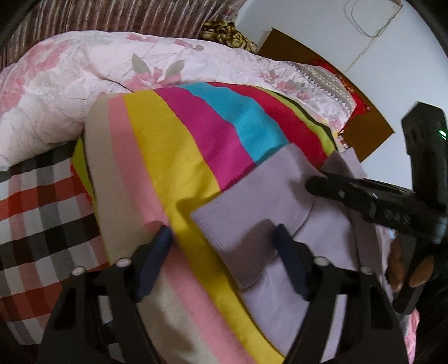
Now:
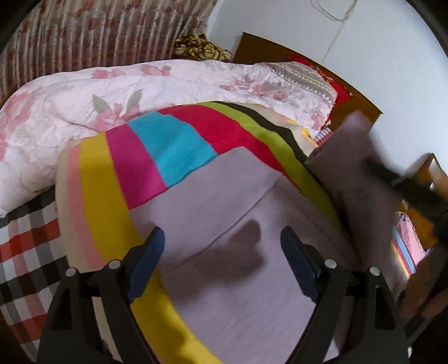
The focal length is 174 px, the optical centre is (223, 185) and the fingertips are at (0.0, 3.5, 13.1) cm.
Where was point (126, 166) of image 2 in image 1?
[197, 125]
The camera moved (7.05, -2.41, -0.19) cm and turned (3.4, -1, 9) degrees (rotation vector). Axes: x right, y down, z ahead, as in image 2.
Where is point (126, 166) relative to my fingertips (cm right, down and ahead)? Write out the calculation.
Same point in image 1: (197, 125)
Lens distortion: too large to triangulate
Estimated depth ≈ 15.9 cm
Right of the camera ≈ -9.9 cm
Down from the camera ≈ -1.9 cm
Offset = (right, down, depth) - fingertips = (-9.9, -1.9, 15.9) - (0.0, 3.5, 13.1) = (-9.9, -5.4, 2.8) cm
Is that point where the fingertips would close? no
